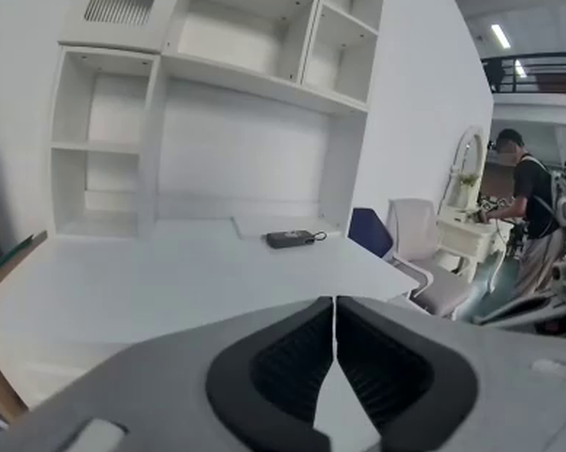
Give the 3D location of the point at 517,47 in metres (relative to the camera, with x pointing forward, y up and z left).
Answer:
(1.947, 3.648, -4.708)

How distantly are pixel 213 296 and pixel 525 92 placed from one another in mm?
5336

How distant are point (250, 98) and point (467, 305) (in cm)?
247.2

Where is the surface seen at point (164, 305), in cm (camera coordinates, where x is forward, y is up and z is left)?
(42.4, -15.7, 23.4)

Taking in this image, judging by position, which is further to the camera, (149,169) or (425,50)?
(425,50)

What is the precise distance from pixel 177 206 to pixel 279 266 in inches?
18.84

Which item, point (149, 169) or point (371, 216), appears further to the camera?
point (371, 216)

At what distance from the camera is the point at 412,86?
101.0 centimetres

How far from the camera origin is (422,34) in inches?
34.91

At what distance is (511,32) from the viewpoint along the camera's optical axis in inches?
72.97

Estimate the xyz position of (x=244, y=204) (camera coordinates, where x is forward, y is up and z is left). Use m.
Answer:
(0.924, 0.085, 0.160)

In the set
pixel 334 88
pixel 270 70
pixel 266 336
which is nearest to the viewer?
pixel 266 336

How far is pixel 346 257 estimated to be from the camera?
707 millimetres

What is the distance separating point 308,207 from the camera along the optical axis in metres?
1.027

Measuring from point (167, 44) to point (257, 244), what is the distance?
648mm

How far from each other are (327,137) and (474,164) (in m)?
1.737

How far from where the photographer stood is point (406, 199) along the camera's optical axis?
1.293m

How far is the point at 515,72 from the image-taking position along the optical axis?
212.1 cm

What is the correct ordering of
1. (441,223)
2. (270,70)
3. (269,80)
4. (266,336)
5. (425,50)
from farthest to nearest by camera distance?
(441,223) > (425,50) > (270,70) > (269,80) > (266,336)

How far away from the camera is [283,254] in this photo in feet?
2.254

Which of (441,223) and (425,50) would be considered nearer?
(425,50)

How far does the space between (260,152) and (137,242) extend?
0.543 metres

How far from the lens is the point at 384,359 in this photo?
0.226 feet
